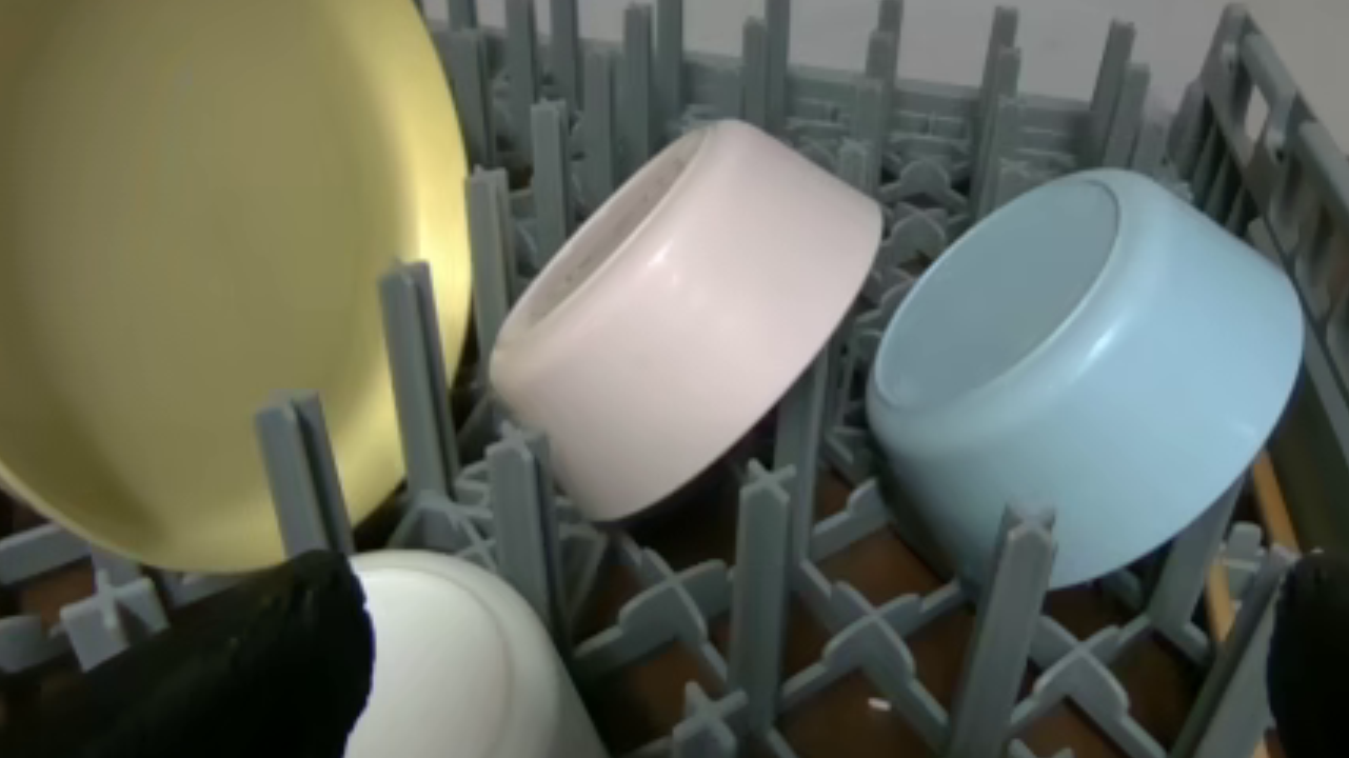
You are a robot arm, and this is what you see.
Q: width of the light blue bowl at (1085, 374), in inches? No need to be exact.
A: 4
Q: Can you tell how far the small white bowl at (683, 307) is from the camera, in inches? No need to be exact.
A: 9
Q: Determine the distance from the light blue bowl at (1085, 374) to the small white bowl at (683, 307). Give it in inches. No need to be exact.
A: 4
Q: At what distance from the camera does the light blue bowl at (1085, 374) appear, in inches? No need to be exact.
A: 9
